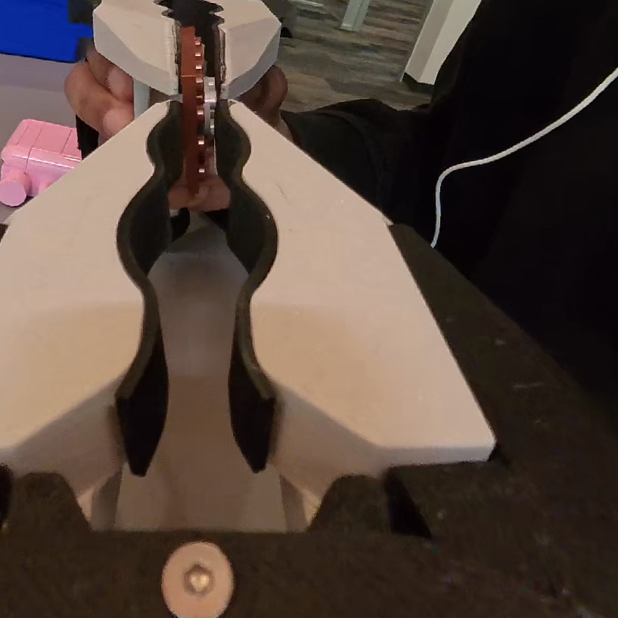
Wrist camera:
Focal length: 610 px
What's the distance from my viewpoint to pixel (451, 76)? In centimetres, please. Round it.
About 34cm.
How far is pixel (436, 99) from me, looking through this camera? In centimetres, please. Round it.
About 36cm.
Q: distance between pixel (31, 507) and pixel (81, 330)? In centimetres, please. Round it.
About 2cm.
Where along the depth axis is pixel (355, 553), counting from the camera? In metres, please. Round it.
About 0.06m.
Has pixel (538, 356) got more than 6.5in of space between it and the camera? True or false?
False.
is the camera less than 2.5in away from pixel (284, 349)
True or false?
False.
